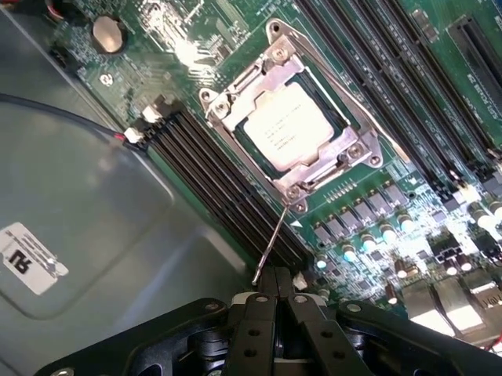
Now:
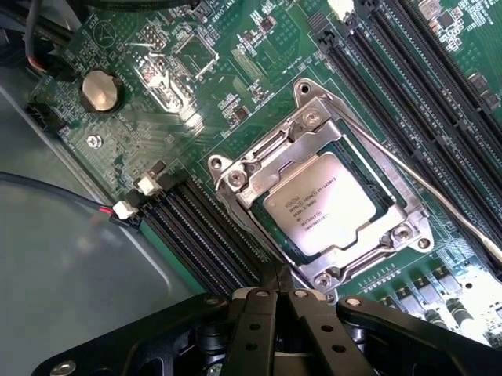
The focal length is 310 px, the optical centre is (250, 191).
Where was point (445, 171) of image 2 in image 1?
[392, 98]
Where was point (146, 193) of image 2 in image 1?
[149, 121]
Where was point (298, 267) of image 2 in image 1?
[273, 181]
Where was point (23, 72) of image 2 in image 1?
[43, 19]
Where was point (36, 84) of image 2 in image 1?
[55, 30]
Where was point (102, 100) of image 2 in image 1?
[110, 43]
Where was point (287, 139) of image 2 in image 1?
[261, 73]
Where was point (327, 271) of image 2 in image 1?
[296, 184]
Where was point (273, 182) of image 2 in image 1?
[250, 109]
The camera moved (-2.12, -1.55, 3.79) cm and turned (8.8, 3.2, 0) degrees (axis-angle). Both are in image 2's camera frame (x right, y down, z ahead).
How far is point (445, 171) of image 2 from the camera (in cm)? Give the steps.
Same point in image 1: (392, 98)
Lens distortion: small
Corrected for the turn = (392, 98) rotated by (-8.8, -3.2, 0) degrees = (367, 150)
Disparity in x = 367 - 445 = -78 px
Pixels from centre = 367 - 250 = 117 px
Depth = (focal length * move right - pixels from centre * move ahead) / disparity = (310 * (-2.12) - 117 * 3.79) / (-78) = (-657.2 - 443.43) / (-78) = -1100.63 / (-78) = 14.1 cm
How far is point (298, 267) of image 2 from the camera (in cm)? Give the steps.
Same point in image 1: (273, 181)
Lens distortion: small
Corrected for the turn = (273, 181) rotated by (-8.8, -3.2, 0) degrees = (256, 229)
Disparity in x = 256 - 298 = -42 px
Pixels from centre = 256 - 250 = 6 px
Depth = (focal length * move right - pixels from centre * move ahead) / disparity = (310 * (-2.12) - 6 * 3.79) / (-42) = (-657.2 - 22.74) / (-42) = -679.94 / (-42) = 16.2 cm
